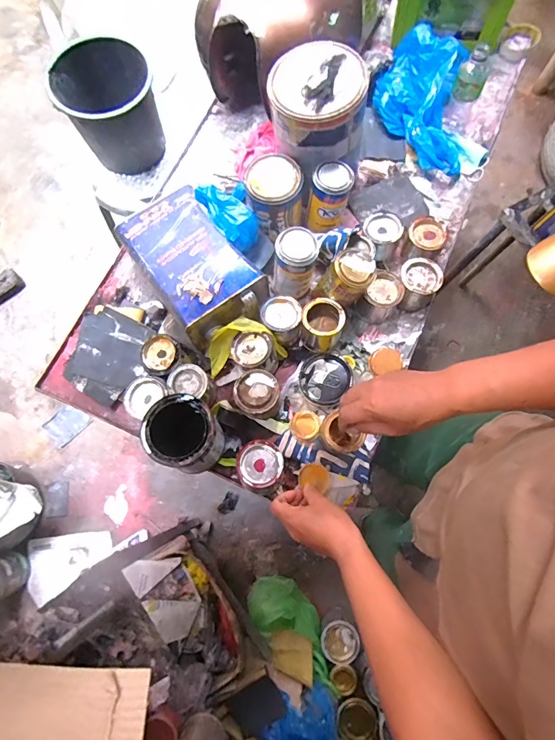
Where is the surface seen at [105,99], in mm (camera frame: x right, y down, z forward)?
(-418, -657, 946)

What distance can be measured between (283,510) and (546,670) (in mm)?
369

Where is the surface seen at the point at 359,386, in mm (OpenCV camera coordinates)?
(103, 21, 488)

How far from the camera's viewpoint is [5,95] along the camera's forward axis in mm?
1694

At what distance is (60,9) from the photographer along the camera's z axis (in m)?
1.41

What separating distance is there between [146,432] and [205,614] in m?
0.71

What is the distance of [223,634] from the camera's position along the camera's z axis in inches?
39.69

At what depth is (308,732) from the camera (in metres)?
0.96

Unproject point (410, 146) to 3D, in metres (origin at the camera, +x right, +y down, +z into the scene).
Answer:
(0.274, -0.463, 0.805)

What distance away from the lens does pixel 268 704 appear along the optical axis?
97.9 centimetres

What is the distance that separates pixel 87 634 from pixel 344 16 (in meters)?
1.22

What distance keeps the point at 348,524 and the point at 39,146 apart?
76.81 inches

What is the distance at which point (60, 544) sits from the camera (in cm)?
125.6

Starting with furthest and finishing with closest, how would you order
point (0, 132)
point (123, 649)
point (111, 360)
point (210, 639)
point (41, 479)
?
point (0, 132) > point (41, 479) > point (210, 639) > point (111, 360) > point (123, 649)

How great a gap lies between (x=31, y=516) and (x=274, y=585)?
72.9cm

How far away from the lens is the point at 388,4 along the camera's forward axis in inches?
35.51

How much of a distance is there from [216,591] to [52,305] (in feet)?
3.81

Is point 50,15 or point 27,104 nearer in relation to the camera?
point 50,15

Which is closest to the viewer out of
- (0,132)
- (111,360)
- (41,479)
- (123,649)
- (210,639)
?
(123,649)

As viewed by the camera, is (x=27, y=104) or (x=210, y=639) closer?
(x=210, y=639)

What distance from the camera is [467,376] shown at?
16.71 inches

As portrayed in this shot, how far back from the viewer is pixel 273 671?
1.01 metres

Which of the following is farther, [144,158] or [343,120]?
[144,158]
